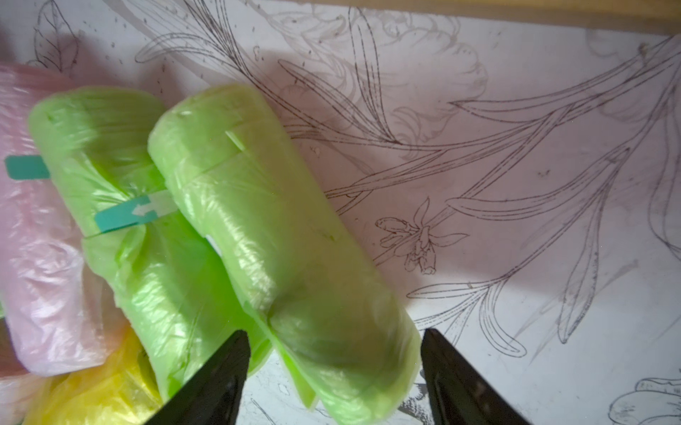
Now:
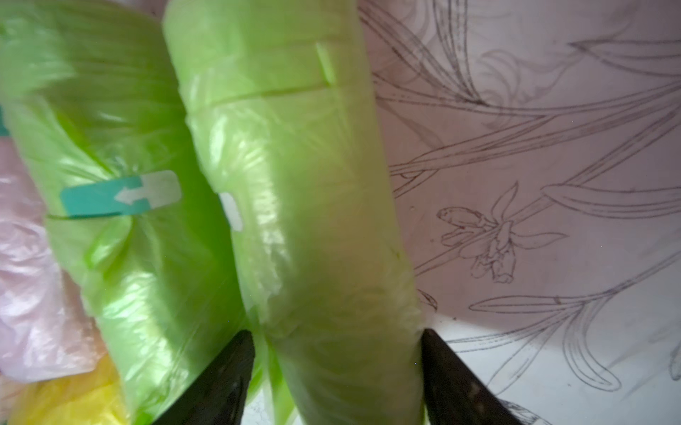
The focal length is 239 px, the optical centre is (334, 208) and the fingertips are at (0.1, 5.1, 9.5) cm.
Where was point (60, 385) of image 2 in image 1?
[72, 382]
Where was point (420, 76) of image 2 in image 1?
[353, 125]
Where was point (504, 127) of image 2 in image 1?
[414, 159]
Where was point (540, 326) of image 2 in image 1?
[460, 307]
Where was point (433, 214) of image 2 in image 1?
[372, 223]
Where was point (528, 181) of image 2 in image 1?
[436, 196]
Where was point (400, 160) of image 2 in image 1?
[344, 184]
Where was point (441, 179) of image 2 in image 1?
[375, 197]
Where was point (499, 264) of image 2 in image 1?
[424, 259]
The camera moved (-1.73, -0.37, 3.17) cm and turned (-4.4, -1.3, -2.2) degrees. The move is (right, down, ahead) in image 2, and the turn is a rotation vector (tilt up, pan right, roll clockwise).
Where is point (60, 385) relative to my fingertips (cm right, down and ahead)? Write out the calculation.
Same point in image 1: (72, 382)
Lens distortion: small
Without the rotation = (72, 382) rotated by (4.4, 1.3, 2.2) degrees = (90, 343)
Disparity in y = 343 - 385 = -42 px
Pixels from centre = 343 - 208 = 135 px
Depth = (focal length * move down - pixels from centre * move ahead) / disparity = (239 * (-0.37) - 135 * 3.17) / (-42) = (-88.43 - 427.95) / (-42) = -516.38 / (-42) = 12.3 cm
Right of the camera: about -14.1 cm
Down from the camera: about 8.5 cm
Offset = (right, down, depth) - fingertips = (-14.1, 8.5, 12.3) - (0.1, 5.1, 9.5) = (-14.2, 3.4, 2.8) cm
Between the fingers? no
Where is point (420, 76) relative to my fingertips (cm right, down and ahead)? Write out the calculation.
Same point in image 1: (353, 125)
Lens distortion: small
Without the rotation = (353, 125) rotated by (4.4, 1.3, 2.2) degrees = (363, 105)
Disparity in x = 363 - 420 = -57 px
Pixels from centre = 363 - 334 = 29 px
Depth = (focal length * move right - pixels from centre * move ahead) / disparity = (239 * (-1.73) - 29 * 3.17) / (-57) = (-413.47 - 91.93) / (-57) = -505.4 / (-57) = 8.9 cm
Right of the camera: about 3.2 cm
Down from the camera: about -4.6 cm
Offset = (right, down, depth) - fingertips = (3.2, -4.6, 8.9) - (0.1, 5.1, 9.5) = (3.1, -9.7, -0.6) cm
Between the fingers? no
